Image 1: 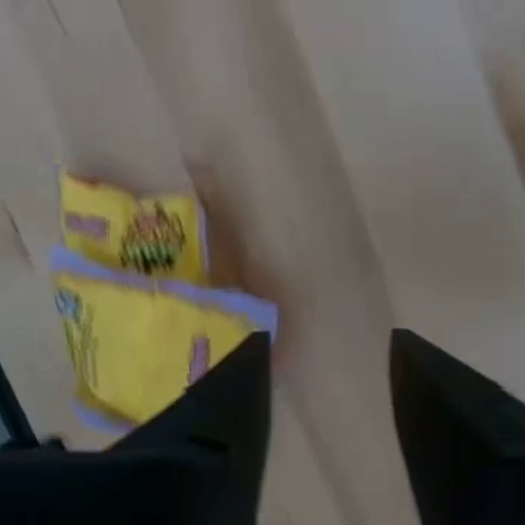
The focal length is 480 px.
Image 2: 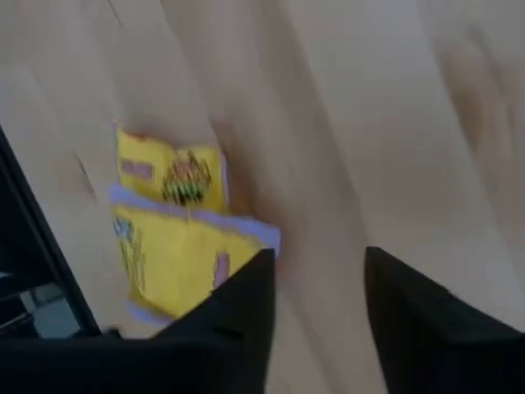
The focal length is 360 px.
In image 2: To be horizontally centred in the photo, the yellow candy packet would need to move right.
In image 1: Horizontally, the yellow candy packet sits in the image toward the left.
